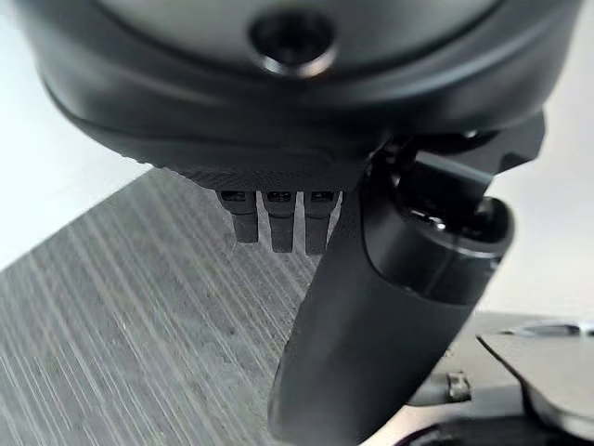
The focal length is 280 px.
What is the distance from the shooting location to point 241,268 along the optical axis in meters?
0.630

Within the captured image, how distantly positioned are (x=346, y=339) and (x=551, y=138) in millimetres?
297

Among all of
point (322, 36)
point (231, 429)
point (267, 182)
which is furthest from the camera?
point (231, 429)

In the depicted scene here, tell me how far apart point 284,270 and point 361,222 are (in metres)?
0.576

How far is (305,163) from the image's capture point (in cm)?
6.5

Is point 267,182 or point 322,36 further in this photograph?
point 267,182

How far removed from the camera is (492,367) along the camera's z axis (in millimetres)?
96

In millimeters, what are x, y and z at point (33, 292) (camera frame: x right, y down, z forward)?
(-610, 126, 620)

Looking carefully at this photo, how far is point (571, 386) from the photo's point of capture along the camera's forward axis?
83 mm

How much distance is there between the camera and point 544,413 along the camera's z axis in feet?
0.257

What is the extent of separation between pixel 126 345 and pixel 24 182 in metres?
0.390

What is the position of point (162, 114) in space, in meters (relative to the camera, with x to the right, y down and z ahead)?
(-0.026, -0.021, 0.049)

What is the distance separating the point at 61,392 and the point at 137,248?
0.317 m

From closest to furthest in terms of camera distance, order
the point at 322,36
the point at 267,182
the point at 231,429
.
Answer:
the point at 322,36
the point at 267,182
the point at 231,429

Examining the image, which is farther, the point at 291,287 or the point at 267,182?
the point at 291,287

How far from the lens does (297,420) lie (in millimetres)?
99

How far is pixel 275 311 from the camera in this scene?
611mm

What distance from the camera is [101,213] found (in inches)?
26.12

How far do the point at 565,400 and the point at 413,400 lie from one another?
0.133ft

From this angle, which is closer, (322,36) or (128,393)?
(322,36)

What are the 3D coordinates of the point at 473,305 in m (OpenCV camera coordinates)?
(0.035, 0.015, 0.061)

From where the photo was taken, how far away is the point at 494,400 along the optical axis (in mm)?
87

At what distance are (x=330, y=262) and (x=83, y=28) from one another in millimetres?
65
